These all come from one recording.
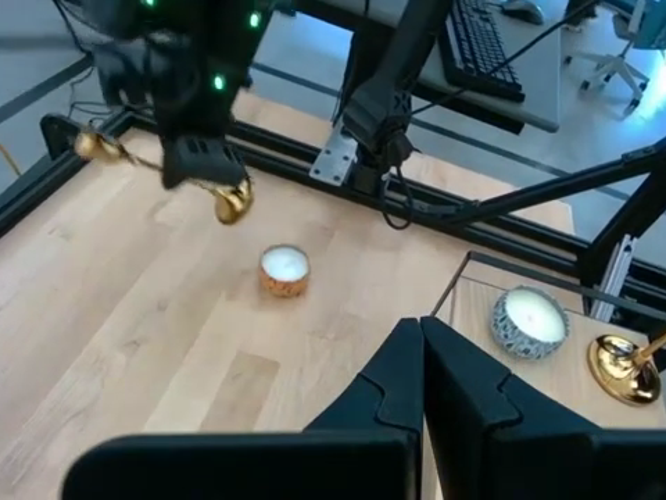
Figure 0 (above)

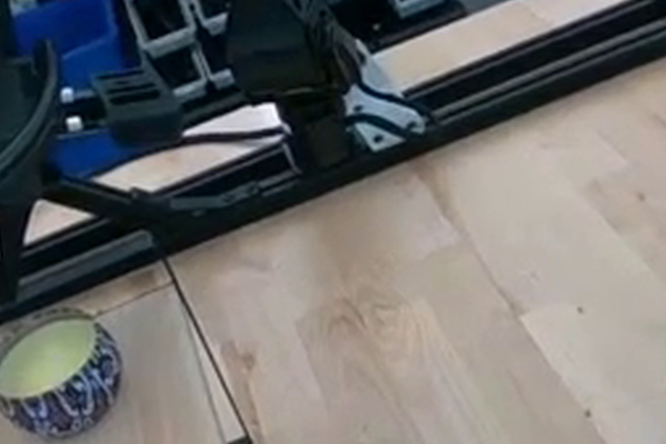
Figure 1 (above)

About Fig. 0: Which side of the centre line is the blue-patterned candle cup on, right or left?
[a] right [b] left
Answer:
a
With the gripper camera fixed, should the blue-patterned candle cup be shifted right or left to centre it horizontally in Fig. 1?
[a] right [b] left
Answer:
a
